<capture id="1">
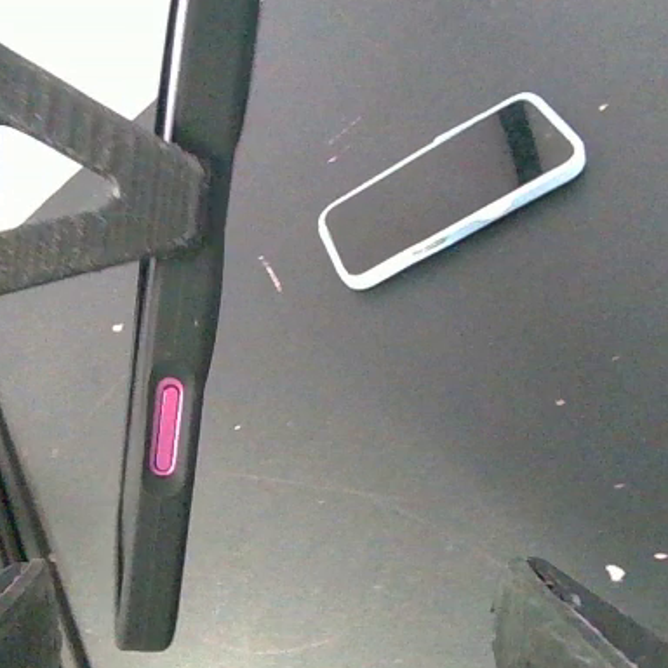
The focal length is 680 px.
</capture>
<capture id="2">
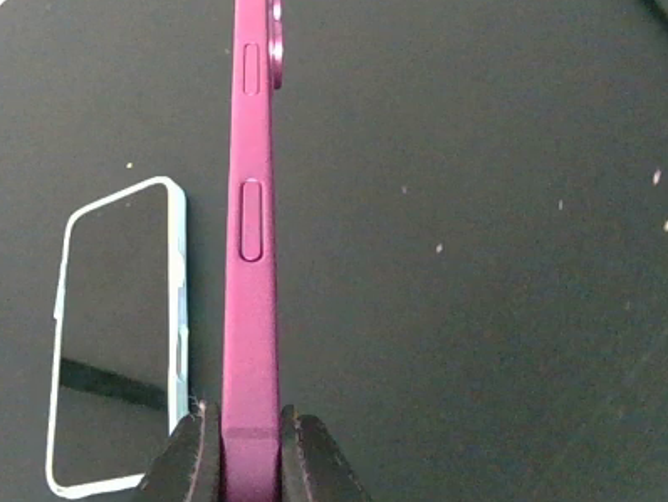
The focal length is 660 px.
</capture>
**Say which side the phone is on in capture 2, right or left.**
left

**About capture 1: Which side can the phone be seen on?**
right

